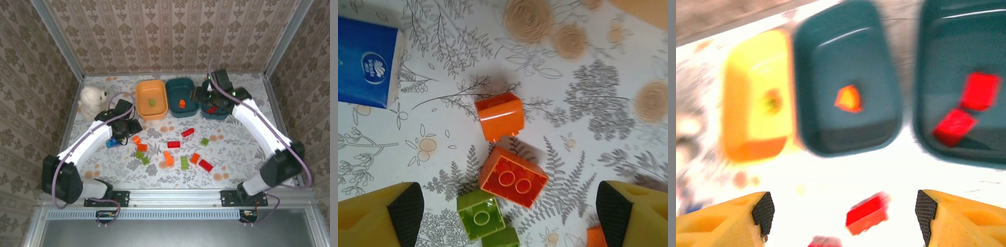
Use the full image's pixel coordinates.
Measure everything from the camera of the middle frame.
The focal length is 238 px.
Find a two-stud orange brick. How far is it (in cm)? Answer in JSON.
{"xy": [512, 176], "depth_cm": 18.8}
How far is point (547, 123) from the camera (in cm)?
20.9
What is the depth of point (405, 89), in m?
0.179
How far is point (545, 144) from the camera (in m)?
0.212
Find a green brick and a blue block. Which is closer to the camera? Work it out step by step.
Green brick: pixel (481, 217), depth ≈ 19.3 cm
Blue block: pixel (352, 67), depth ≈ 14.4 cm
Comparison: 14.4 < 19.3
Closer: blue block
